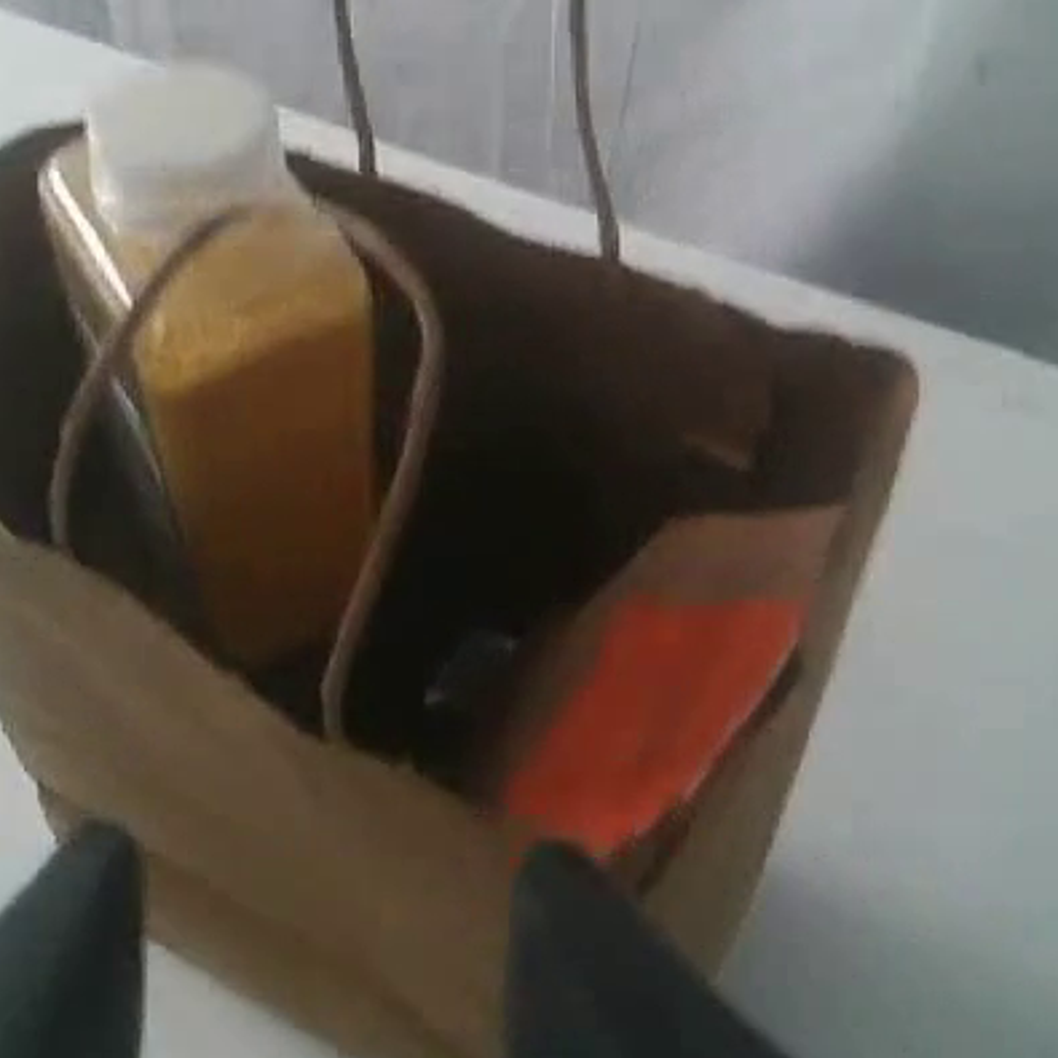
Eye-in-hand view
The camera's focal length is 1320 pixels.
Suppose a fan blew on the bottle at column 245, row 395 from the side that faces the centre of the picture. Which way would it get pushed, right or left? left
Which way should the camera pan to bring the bottle at column 245, row 395 to the middle of the frame: left or right? left
